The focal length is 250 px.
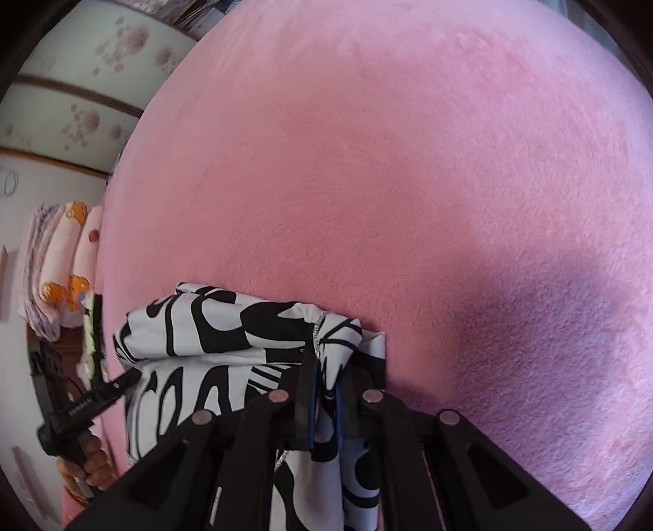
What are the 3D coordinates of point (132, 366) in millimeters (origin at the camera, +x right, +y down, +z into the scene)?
(-181, 81, 170)

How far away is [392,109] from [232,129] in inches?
5.48

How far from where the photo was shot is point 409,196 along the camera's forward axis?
0.096 metres

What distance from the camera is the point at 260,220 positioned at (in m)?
0.137

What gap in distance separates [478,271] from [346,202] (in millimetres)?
64

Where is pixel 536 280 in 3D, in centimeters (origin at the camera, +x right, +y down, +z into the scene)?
(7.8, 0.1, 6.8)

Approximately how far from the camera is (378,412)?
0.066 meters

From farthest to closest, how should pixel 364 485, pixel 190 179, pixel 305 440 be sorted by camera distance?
pixel 190 179 > pixel 364 485 > pixel 305 440

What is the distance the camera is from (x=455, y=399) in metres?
0.080

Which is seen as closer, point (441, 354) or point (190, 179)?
point (441, 354)

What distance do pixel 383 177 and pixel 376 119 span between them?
35mm

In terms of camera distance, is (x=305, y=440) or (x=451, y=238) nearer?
(x=305, y=440)

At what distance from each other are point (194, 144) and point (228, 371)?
0.237 m

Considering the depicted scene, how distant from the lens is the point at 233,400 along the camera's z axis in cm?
12.5

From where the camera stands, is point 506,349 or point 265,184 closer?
point 506,349

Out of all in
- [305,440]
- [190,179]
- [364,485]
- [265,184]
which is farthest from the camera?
[190,179]

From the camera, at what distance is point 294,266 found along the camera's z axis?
0.121m

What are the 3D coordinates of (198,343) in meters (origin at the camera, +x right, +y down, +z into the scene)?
(-0.077, 0.039, 0.132)

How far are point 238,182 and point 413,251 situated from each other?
12.4cm

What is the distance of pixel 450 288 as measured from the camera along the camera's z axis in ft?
0.281

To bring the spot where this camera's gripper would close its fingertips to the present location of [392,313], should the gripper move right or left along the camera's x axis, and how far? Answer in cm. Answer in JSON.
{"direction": "right", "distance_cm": 2.5}

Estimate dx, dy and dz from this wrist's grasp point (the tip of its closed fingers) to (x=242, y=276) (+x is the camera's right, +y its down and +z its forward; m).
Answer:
(-0.050, -0.038, 0.011)

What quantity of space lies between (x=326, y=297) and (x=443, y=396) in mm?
66

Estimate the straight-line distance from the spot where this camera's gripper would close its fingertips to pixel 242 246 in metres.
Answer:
0.077

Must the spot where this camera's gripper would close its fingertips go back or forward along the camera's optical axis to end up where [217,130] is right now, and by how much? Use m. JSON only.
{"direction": "forward", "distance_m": 0.060}

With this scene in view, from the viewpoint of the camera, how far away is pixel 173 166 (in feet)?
0.796

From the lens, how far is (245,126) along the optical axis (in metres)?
0.161
